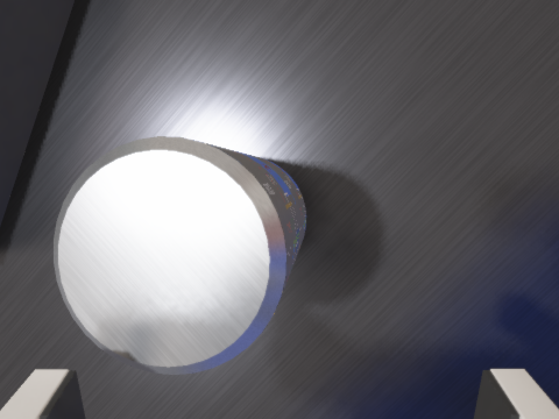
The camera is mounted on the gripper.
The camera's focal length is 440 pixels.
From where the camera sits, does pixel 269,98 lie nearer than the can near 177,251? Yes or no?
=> no
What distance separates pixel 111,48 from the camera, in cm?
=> 23.9 centimeters
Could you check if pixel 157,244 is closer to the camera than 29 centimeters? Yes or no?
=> yes
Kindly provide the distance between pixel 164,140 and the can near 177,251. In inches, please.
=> 1.2 inches
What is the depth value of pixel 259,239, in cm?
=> 11.4 centimeters
